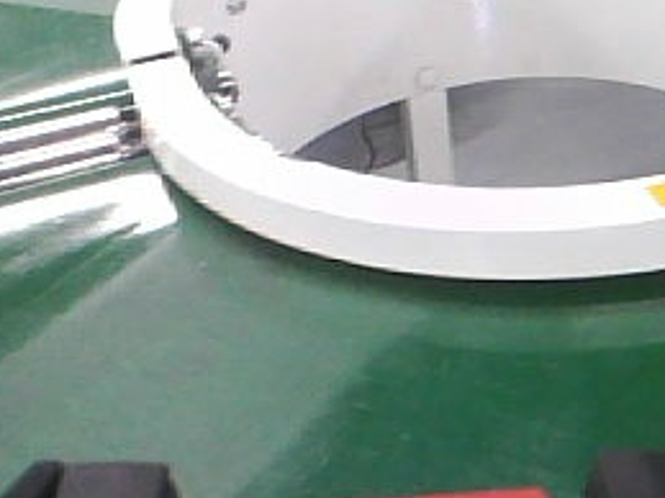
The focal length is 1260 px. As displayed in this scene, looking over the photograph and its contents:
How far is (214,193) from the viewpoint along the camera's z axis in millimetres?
738

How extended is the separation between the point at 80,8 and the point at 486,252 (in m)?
0.54

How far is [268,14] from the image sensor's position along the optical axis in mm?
1103

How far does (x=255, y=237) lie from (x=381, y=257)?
94 millimetres

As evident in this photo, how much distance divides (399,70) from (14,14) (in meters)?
0.37

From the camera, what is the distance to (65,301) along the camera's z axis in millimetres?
709

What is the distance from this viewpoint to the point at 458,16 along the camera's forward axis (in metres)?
1.21

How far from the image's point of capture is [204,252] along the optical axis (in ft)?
2.39

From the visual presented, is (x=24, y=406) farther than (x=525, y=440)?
Yes

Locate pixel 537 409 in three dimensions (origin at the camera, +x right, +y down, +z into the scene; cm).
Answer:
(9.5, 7.4, 58.4)

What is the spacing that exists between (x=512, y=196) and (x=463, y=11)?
60.3 cm

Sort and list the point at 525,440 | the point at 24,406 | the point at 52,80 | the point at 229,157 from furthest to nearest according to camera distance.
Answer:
the point at 52,80, the point at 229,157, the point at 24,406, the point at 525,440

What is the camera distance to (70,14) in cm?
105.1

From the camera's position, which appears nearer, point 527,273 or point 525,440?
point 525,440

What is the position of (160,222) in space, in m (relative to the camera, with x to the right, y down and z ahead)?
(-0.103, -0.016, 0.763)

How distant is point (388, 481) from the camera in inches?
22.01

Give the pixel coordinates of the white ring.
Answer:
(568,211)

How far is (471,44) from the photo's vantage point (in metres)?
1.23
